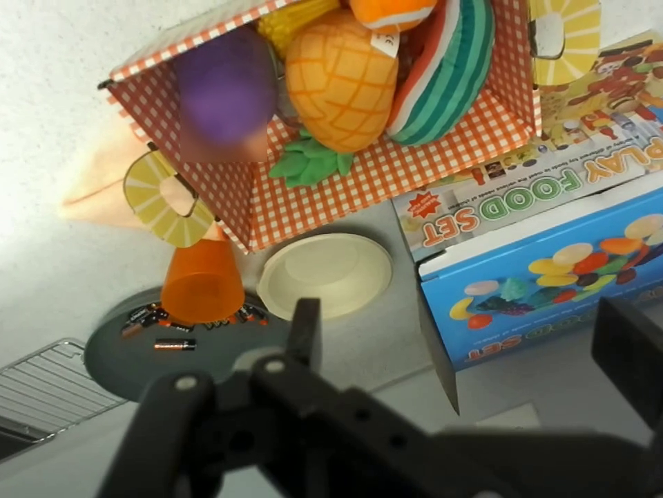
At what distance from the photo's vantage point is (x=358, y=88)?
34.7cm

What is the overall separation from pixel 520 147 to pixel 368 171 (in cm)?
12.8

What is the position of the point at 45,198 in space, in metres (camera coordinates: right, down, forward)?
(-0.268, -0.047, 0.491)

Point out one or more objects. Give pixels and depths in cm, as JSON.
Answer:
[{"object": "checkered basket", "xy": [356, 181], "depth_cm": 43.6}, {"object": "orange pineapple", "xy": [338, 84], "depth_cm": 34.3}, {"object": "striped watermelon slice", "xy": [456, 75], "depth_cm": 34.1}, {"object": "cream bowl", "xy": [326, 272], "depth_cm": 62.3}]

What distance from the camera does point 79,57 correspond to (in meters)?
0.40

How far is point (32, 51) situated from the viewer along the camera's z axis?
15.42 inches

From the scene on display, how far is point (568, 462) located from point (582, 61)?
33.0cm

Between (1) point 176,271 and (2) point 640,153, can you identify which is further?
(1) point 176,271

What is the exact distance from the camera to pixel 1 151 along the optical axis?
0.45 meters

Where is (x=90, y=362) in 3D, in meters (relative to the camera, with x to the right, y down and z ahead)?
(-0.302, 0.142, 0.652)

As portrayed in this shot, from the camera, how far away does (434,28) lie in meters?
0.34

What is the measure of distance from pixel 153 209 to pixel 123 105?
2.95 inches

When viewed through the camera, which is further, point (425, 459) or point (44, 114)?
point (44, 114)

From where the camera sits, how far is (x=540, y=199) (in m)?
0.38

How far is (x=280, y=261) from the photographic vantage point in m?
0.59

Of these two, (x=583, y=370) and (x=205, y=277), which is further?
(x=583, y=370)

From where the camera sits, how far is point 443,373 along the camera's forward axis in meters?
0.47

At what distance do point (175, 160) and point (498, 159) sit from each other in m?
0.26
